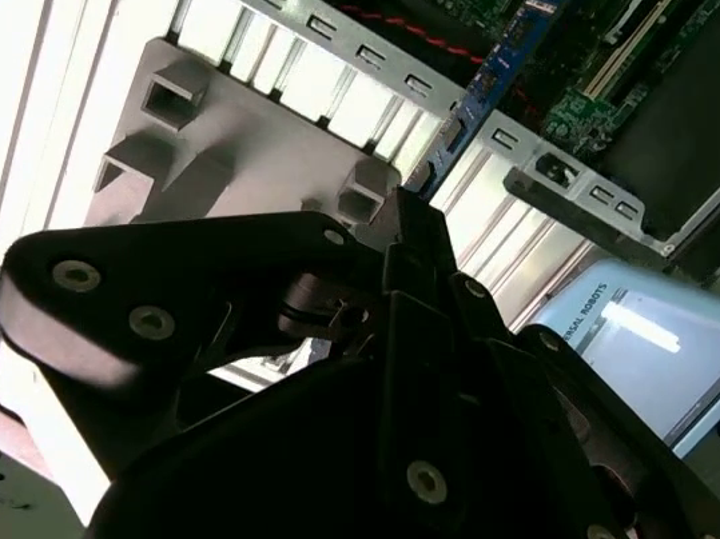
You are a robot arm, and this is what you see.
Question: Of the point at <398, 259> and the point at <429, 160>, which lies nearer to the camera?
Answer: The point at <398, 259>.

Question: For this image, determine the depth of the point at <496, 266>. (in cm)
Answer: 45.1 cm.

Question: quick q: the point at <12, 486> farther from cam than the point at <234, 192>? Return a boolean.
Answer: True

